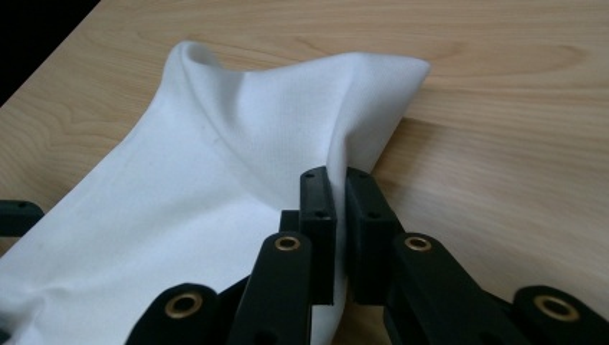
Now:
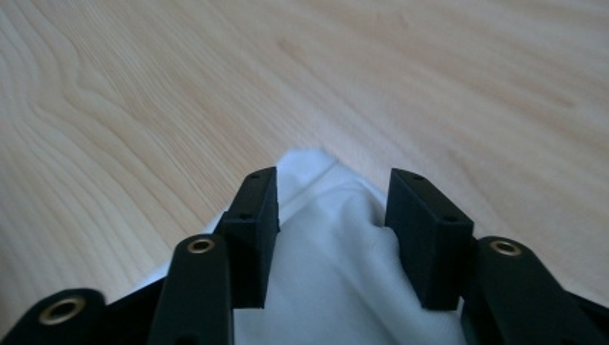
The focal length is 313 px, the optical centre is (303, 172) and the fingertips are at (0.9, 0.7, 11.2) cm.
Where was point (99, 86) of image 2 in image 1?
[84, 117]
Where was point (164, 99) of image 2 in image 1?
[124, 103]
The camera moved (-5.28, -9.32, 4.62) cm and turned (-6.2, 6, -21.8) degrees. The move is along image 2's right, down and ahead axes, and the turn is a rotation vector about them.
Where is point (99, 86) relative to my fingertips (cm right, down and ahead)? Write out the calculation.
Match in image 1: (84, 117)
Lens distortion: small
With the camera's turn undone = (84, 117) rotated by (6.2, -6, 21.8) degrees = (70, -19)
Shift in y = -19 - 86 = -105 px
Pixels from centre = -19 - 172 = -191 px
Depth = (focal length * move down - pixels from centre * move ahead) / shift = (313 * (-9.32) - (-191) * 4.62) / (-105) = (-2917.16 - (-882.42)) / (-105) = -2034.74 / (-105) = 19.4 cm
Right of the camera ≈ -12.8 cm
Down from the camera ≈ -5.3 cm
Offset = (right, down, depth) - fingertips = (-12.8, -5.3, 19.4) - (0.9, 0.7, 11.2) = (-13.7, -6.0, 8.2) cm
Would the fingertips close on that exact spot? no
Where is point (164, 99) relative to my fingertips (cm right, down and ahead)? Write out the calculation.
Match in image 1: (124, 103)
Lens distortion: small
With the camera's turn undone = (124, 103) rotated by (6.2, -6, 21.8) degrees = (120, -15)
Shift in y = -15 - 99 = -114 px
Pixels from centre = -15 - 172 = -187 px
Depth = (focal length * move down - pixels from centre * move ahead) / shift = (313 * (-9.32) - (-187) * 4.62) / (-114) = (-2917.16 - (-863.94)) / (-114) = -2053.22 / (-114) = 18.0 cm
Right of the camera = (x - centre x) * depth / focal length = (164 - 303) * 18.0 / 313 = -8.0 cm
Down from the camera = (y - centre y) * depth / focal length = (99 - 172) * 18.0 / 313 = -4.2 cm
Offset = (right, down, depth) - fingertips = (-8.0, -4.2, 18.0) - (0.9, 0.7, 11.2) = (-8.9, -4.9, 6.8) cm
Would the fingertips close on that exact spot? no
